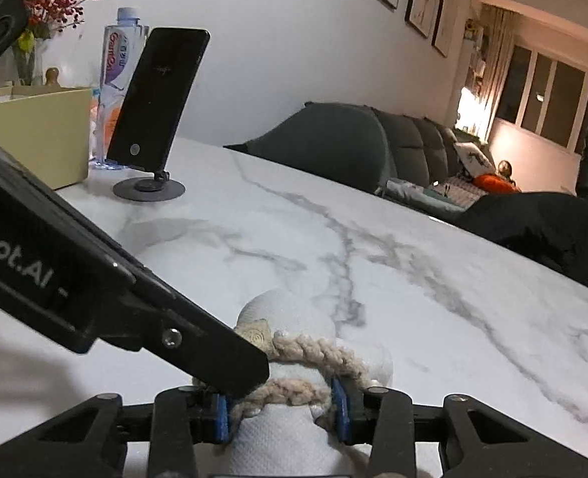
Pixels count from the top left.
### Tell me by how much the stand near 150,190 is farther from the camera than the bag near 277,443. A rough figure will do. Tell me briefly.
Roughly 322 millimetres.

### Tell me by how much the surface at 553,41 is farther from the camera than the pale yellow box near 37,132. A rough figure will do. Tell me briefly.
Roughly 2926 millimetres.

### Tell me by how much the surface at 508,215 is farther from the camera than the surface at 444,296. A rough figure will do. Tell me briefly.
Roughly 442 millimetres.

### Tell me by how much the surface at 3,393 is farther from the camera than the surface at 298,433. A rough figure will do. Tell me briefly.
Roughly 42 millimetres.

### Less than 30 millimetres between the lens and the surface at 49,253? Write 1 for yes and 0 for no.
0

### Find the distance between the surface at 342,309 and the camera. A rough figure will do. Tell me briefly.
Maybe 271 millimetres.

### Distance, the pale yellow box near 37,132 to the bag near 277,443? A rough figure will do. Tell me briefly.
Around 401 millimetres, point to point.

